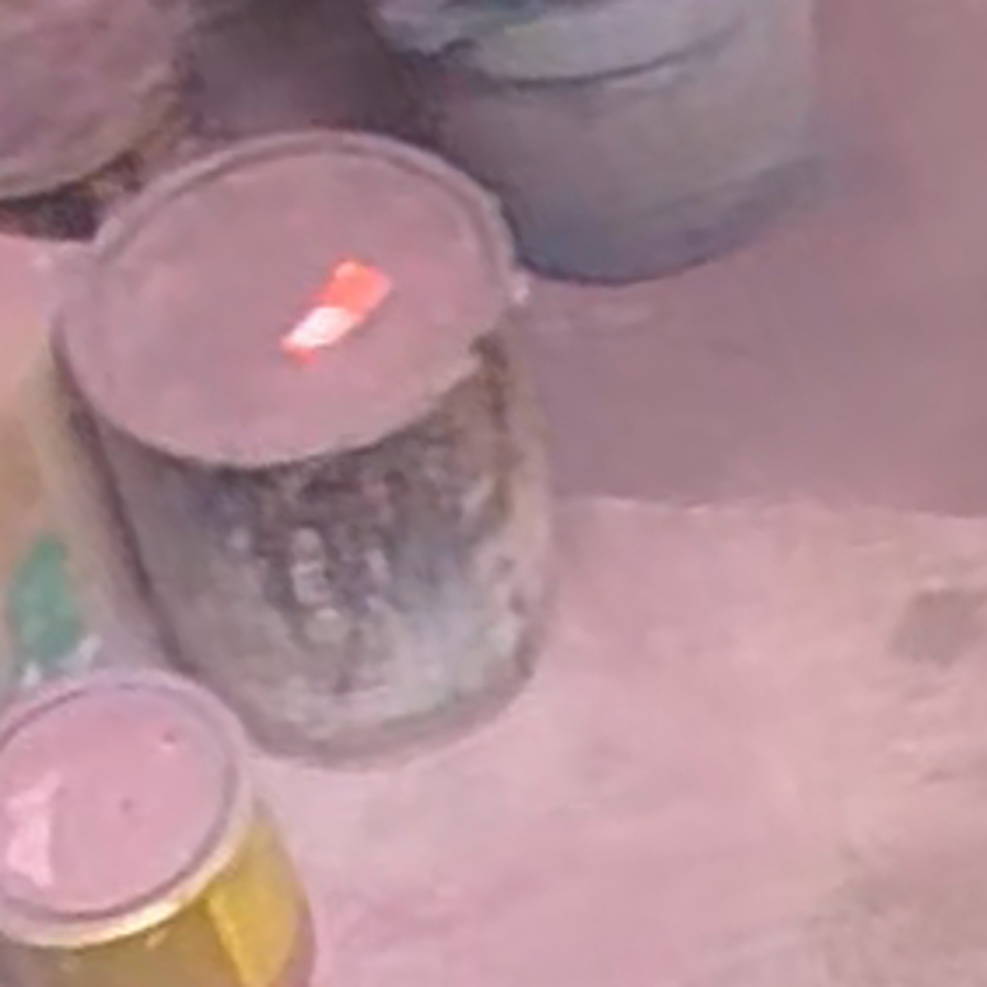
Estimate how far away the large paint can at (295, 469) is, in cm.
92.4
